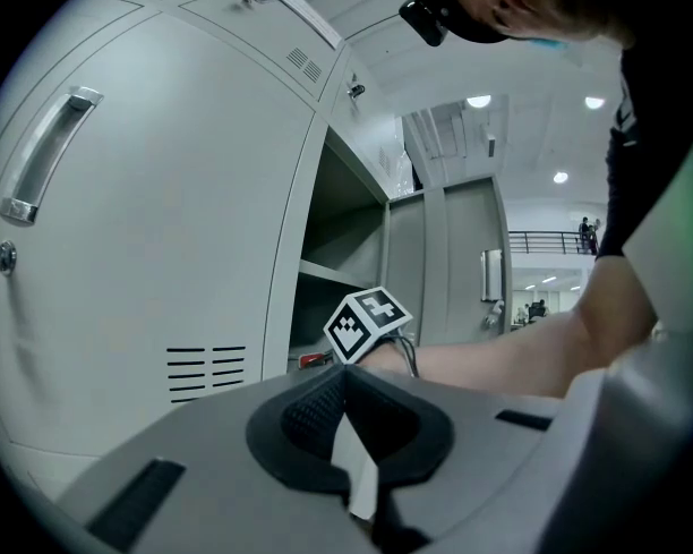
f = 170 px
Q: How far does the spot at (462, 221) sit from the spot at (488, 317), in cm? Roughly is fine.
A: 19
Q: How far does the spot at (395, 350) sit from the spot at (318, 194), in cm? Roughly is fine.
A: 42
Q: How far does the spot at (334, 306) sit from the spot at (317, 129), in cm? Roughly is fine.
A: 45
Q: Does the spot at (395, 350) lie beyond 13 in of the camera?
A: no
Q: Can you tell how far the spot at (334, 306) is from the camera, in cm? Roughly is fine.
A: 53
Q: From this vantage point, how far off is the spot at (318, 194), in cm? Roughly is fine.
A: 43
